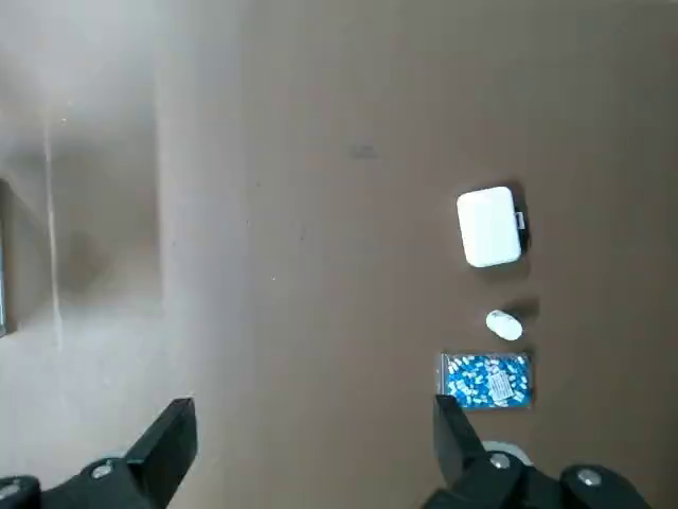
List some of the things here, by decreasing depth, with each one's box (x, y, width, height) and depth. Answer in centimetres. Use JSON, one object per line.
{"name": "blue and white packet", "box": [438, 353, 95, 56], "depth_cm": 61.5}
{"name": "small white cylinder", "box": [486, 310, 37, 31], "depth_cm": 57.5}
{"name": "white rounded square box", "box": [457, 187, 64, 81], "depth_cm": 57.3}

